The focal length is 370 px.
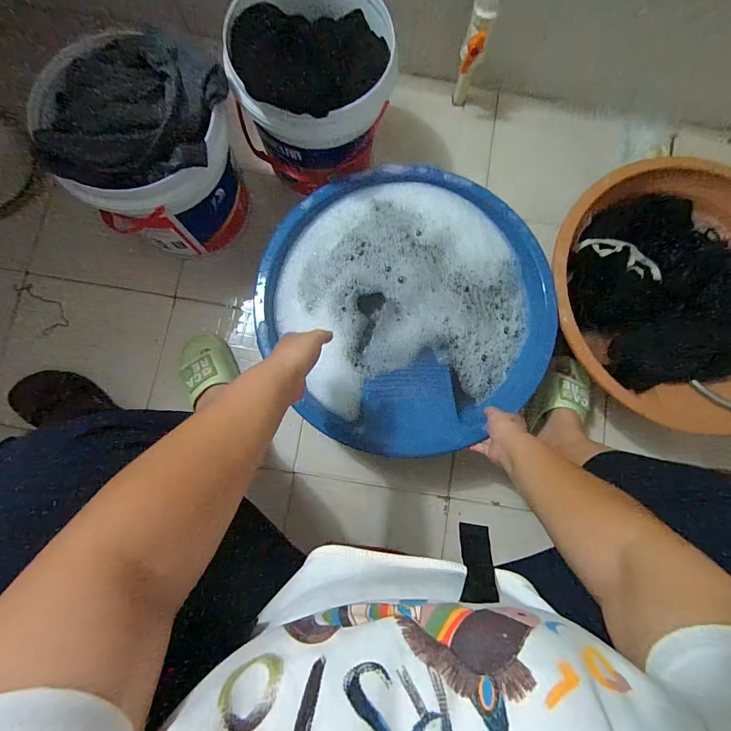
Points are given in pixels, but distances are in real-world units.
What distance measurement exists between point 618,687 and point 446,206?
64.9cm

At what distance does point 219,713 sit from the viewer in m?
0.171

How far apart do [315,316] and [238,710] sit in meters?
0.527

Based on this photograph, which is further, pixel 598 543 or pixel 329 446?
pixel 329 446

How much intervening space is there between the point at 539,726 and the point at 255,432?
25.9cm

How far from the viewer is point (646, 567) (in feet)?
0.907

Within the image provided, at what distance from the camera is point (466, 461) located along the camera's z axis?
763 millimetres

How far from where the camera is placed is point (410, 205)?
66.6cm

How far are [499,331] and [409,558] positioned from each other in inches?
17.09

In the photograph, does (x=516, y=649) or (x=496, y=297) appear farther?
(x=496, y=297)

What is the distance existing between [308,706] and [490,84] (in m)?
1.063

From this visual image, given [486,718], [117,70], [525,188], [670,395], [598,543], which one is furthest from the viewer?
[525,188]

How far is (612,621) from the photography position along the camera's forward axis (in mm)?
285

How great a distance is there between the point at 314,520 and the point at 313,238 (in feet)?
1.696

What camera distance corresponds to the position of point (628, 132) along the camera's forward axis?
34.61 inches

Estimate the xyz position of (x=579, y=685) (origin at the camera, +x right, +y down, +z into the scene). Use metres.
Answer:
(0.095, 0.143, 0.168)

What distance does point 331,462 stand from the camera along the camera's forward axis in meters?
0.731

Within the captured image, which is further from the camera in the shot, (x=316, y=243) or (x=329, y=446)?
(x=329, y=446)

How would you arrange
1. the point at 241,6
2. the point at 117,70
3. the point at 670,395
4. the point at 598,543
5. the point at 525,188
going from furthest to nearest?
the point at 525,188 > the point at 670,395 > the point at 241,6 > the point at 117,70 > the point at 598,543

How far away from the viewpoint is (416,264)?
66.3cm

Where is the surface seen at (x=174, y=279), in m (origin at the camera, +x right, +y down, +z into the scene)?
(-0.393, -0.176, 0.773)

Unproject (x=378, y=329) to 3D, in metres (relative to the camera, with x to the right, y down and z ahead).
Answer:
(0.023, -0.062, 0.654)

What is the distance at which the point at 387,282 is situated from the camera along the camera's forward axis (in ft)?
2.169
